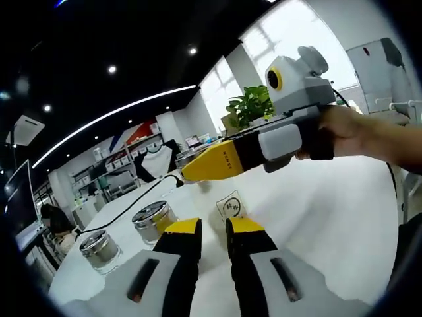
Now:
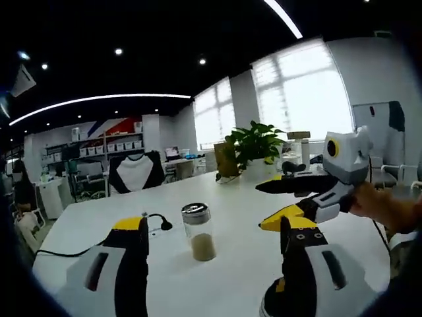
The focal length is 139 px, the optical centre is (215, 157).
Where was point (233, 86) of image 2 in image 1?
[231, 63]
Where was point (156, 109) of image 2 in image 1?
[167, 107]
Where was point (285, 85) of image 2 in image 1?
[276, 48]
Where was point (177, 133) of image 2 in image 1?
[193, 123]
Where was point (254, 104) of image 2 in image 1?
[255, 74]
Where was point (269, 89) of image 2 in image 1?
[263, 57]
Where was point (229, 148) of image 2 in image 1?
[232, 117]
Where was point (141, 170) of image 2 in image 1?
[163, 158]
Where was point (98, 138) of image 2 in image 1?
[120, 150]
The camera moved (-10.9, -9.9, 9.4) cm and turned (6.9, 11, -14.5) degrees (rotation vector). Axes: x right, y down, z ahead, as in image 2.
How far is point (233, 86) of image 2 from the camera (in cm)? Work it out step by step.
In image 1: (231, 63)
Lens distortion: too large to triangulate
Depth ≈ 288.6 cm
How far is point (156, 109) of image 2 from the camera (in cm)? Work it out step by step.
In image 1: (167, 107)
Lens distortion: too large to triangulate
Depth ≈ 485.8 cm
